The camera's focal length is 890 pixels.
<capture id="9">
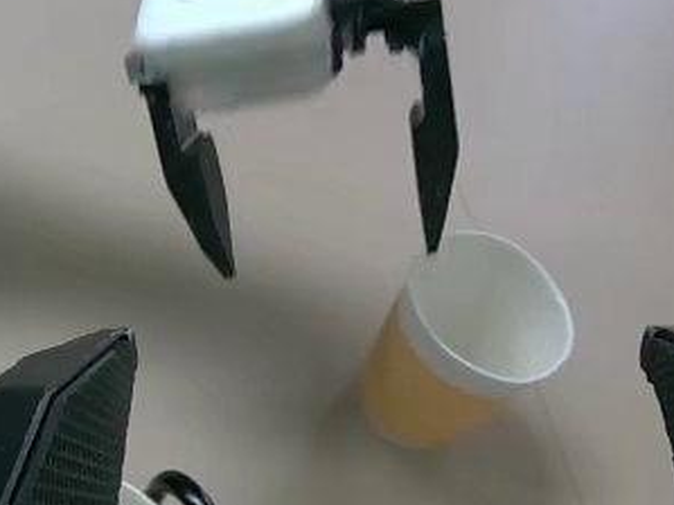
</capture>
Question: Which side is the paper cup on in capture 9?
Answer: right

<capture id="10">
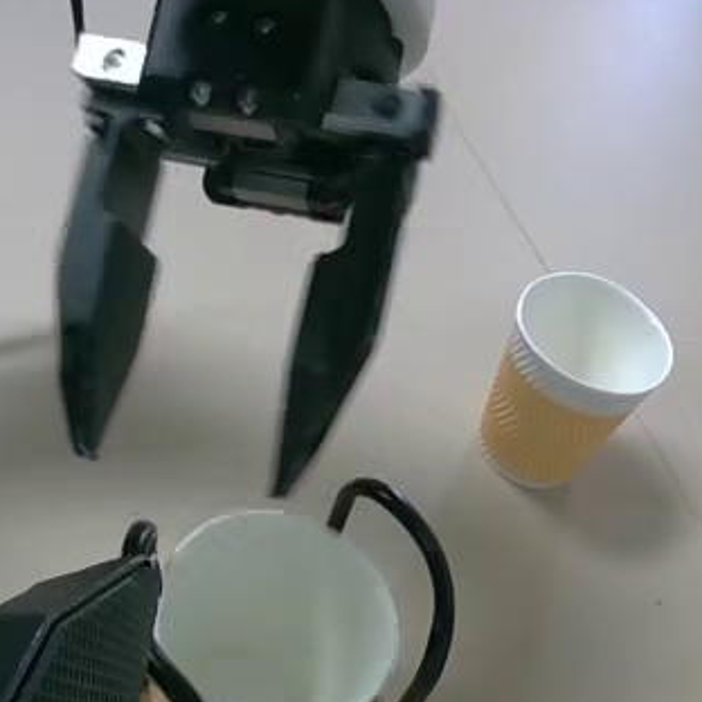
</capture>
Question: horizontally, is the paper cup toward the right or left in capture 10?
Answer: right

